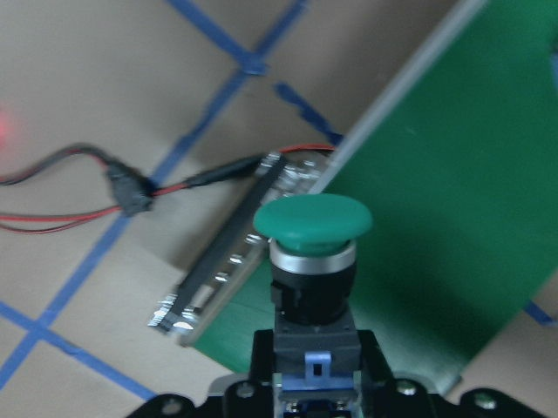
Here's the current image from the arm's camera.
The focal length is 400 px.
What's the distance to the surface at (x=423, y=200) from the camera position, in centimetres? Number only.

21.8

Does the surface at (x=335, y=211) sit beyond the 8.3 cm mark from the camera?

yes

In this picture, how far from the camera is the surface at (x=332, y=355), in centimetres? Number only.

12.7

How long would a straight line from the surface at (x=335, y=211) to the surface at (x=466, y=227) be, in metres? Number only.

0.120

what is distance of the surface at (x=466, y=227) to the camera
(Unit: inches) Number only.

8.8

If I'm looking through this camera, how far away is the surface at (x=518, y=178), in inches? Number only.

8.7

